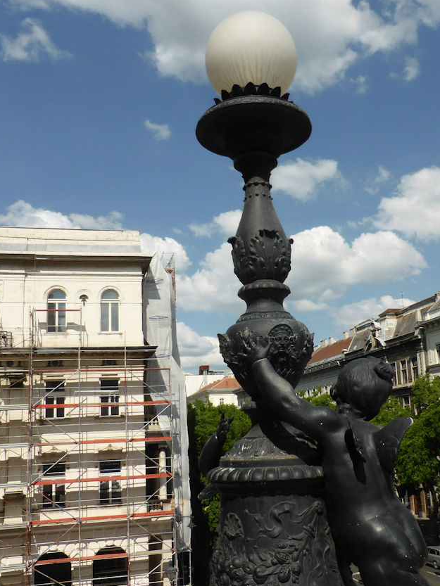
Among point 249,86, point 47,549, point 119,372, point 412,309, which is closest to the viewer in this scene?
point 249,86

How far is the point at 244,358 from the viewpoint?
354 cm

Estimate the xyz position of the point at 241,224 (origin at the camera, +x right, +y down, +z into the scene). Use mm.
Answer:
(151, -474, 3994)

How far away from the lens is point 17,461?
66.0 ft

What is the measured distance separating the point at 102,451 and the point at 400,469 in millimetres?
14035

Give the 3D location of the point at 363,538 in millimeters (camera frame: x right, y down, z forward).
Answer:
(785, 1344, 3017)

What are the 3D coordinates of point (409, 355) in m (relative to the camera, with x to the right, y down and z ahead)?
(14.20, 4.70, 41.69)

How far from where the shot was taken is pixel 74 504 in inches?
787

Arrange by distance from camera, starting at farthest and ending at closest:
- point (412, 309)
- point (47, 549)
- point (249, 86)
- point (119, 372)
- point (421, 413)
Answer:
1. point (412, 309)
2. point (421, 413)
3. point (119, 372)
4. point (47, 549)
5. point (249, 86)

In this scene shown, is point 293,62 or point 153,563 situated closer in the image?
point 293,62

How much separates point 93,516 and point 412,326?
2960 centimetres

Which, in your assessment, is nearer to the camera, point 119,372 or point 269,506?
point 269,506

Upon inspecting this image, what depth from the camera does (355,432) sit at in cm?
316

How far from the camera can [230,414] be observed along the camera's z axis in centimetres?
3079

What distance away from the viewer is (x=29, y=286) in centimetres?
2215

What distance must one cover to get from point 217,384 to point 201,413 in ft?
133

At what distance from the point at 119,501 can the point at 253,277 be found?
1858 centimetres

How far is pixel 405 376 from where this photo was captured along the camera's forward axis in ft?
137

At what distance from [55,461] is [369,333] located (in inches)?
1291

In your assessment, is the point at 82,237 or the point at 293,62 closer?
the point at 293,62

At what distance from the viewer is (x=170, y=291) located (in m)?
24.4

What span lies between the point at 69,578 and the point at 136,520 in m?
3.03

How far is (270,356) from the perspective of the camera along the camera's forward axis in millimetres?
3433
